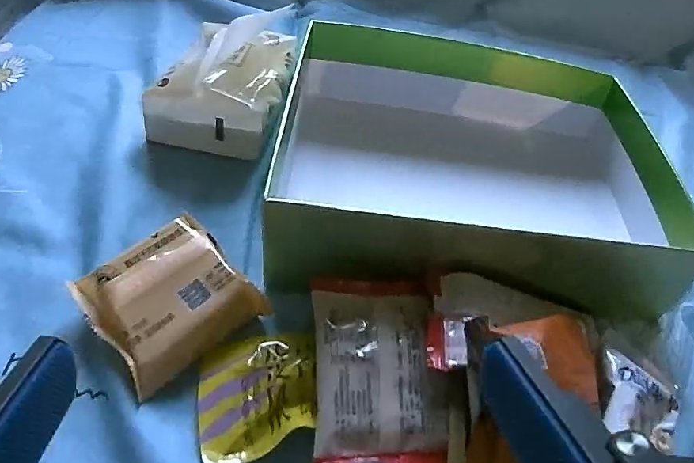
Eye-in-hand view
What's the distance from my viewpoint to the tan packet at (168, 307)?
approx. 23.1 centimeters

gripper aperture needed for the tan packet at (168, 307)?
approx. 7.4 centimeters

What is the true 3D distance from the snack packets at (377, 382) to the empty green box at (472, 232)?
approx. 8.2 centimeters

